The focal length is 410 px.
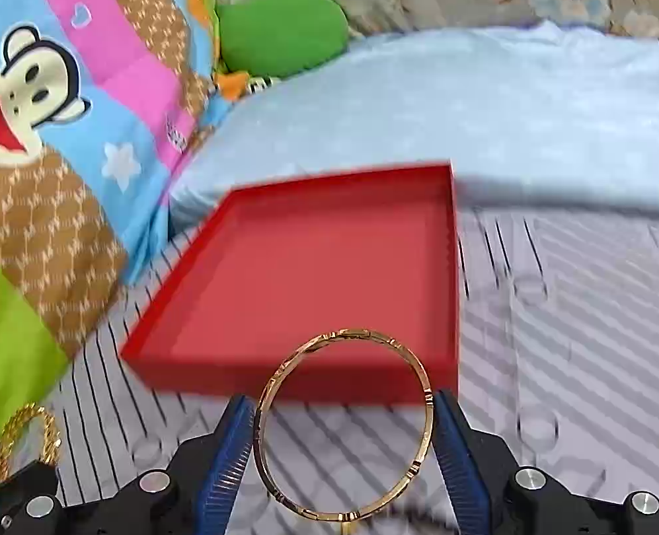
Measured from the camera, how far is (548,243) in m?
0.32

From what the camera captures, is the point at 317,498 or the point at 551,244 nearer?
the point at 317,498

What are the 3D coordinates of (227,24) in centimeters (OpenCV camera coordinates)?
(-25.6, -61.0, 86.9)

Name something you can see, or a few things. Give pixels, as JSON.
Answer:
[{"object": "thin gold bangle", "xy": [344, 424]}]

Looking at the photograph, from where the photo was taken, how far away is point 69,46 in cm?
42.8

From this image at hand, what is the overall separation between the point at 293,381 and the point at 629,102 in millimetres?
618

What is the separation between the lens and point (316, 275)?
1.199 feet

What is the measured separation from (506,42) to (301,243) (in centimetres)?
77.6

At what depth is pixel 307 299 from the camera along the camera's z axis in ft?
1.12

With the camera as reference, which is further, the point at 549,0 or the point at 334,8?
the point at 334,8

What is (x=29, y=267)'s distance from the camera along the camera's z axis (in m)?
0.36

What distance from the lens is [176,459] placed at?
0.08m

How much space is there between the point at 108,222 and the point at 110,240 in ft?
0.07

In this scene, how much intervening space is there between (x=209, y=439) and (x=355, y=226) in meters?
0.33

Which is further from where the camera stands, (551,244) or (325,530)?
(551,244)

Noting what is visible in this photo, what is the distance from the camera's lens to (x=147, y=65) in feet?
1.78

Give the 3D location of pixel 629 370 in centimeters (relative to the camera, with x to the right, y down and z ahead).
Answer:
(19.6, 6.3, 20.8)

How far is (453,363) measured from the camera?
0.20 meters
